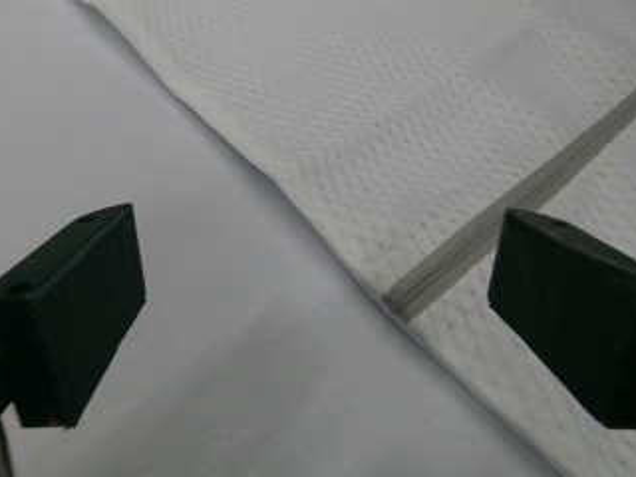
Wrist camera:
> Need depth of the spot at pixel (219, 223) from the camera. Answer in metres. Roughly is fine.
It's about 0.16 metres away.
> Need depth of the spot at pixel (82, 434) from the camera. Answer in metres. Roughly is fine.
It's about 0.12 metres away.
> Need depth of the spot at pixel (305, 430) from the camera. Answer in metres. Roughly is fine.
It's about 0.13 metres away.
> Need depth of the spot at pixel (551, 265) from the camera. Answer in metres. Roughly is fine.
It's about 0.09 metres away.
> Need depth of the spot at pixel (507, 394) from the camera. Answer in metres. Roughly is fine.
It's about 0.14 metres away.
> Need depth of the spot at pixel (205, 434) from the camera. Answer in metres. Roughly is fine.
It's about 0.12 metres away.
